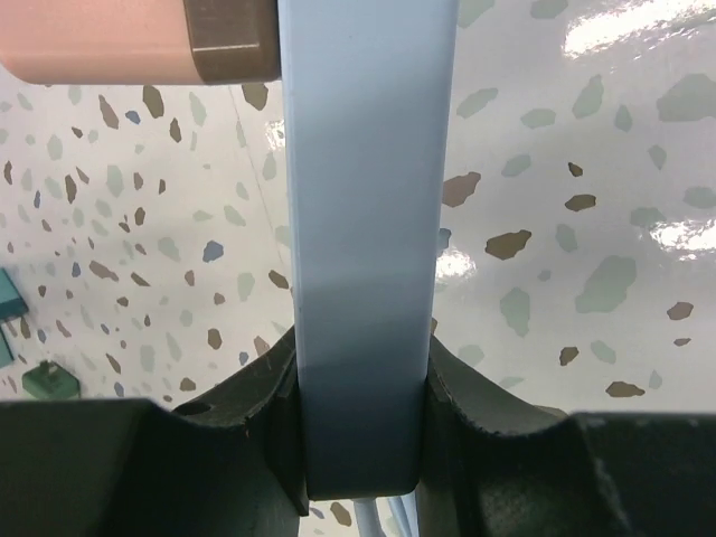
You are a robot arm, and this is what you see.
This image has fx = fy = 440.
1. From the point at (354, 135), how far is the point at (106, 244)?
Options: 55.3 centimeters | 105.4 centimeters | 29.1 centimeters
29.1 centimeters
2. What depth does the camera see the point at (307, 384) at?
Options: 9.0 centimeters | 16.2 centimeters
9.0 centimeters
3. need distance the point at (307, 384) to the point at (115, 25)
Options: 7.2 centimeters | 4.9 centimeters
7.2 centimeters
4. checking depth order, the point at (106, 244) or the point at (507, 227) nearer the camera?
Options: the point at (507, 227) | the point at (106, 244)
the point at (507, 227)
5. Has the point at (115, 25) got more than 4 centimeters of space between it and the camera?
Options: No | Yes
Yes
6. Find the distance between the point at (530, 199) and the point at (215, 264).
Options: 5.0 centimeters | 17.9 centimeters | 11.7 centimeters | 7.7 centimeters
17.9 centimeters
